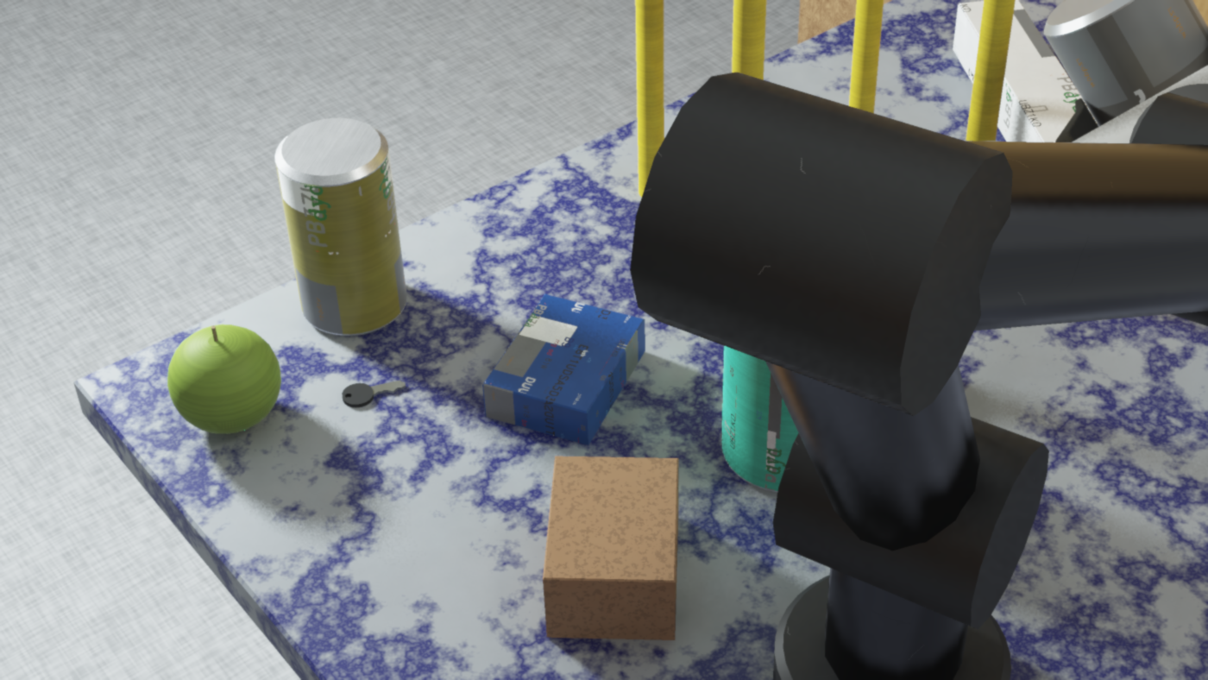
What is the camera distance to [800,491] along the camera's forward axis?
0.80 metres

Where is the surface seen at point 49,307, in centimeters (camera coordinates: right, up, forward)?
(-69.1, 4.0, 227.5)

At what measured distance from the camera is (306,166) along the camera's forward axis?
1.05 m

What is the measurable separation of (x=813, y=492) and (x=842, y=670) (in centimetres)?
12.0

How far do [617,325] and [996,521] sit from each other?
0.37 metres

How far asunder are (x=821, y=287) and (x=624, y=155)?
720mm

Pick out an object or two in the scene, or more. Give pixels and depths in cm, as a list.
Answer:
- key (368, 393): 108.2 cm

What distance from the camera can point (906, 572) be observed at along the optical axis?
78.3cm

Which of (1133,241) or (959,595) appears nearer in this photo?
(1133,241)

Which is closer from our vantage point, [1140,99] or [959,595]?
[959,595]

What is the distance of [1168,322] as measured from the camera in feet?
3.66

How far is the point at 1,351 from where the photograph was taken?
2215 millimetres

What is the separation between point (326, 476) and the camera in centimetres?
103.4

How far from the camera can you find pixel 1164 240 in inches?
25.92

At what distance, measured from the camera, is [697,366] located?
1.10 metres

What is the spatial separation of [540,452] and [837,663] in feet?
0.81

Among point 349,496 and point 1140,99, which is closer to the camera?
point 1140,99

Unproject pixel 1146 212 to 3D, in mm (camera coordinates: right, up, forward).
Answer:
(194, 45, 652)
